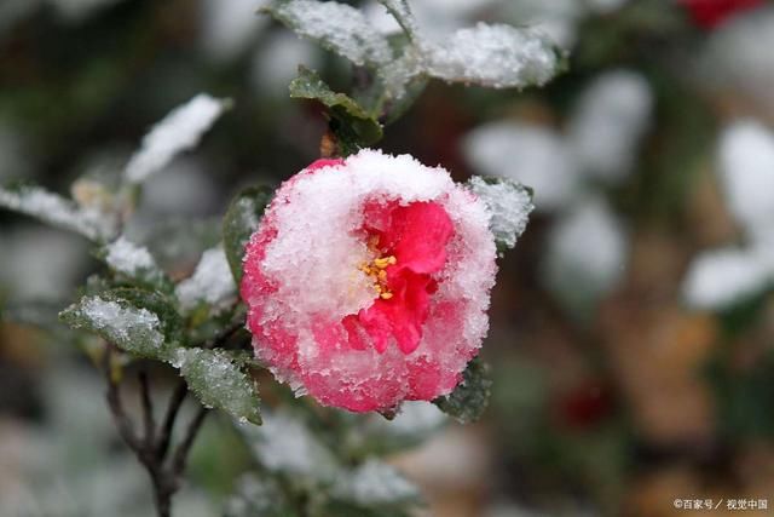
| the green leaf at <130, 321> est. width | 0.014 metres |
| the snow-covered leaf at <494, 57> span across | 0.017 metres |
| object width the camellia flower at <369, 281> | 0.060 metres |
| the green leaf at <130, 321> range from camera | 0.352 metres |
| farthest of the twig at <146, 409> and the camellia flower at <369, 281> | The twig |
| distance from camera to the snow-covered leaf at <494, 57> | 0.395 metres |
